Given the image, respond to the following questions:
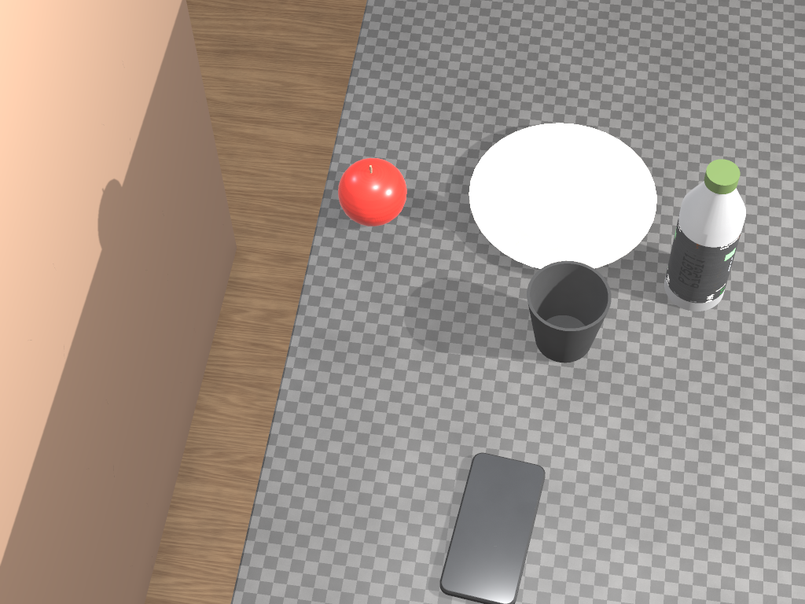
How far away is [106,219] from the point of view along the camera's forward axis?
1707mm

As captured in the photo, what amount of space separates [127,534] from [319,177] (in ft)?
2.574

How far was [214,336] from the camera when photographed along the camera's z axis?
231.8 centimetres

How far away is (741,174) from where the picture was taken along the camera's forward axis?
5.046 feet

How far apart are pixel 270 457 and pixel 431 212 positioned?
322 mm

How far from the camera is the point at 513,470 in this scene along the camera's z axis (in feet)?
4.412

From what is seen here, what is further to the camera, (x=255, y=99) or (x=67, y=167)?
(x=255, y=99)

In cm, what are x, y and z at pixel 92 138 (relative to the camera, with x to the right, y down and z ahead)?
(-34.4, -18.1, 162.4)

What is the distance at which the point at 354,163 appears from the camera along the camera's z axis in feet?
4.893

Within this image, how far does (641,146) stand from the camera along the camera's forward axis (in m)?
1.562

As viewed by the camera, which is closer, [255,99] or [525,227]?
[525,227]

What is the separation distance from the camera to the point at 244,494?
216.5cm

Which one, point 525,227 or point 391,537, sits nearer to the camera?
point 391,537

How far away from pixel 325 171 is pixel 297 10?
1.259 feet

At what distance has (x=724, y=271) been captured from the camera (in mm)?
1397

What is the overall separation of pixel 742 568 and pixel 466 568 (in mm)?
244

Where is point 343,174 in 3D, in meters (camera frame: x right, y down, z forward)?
(-0.060, -0.129, 1.490)
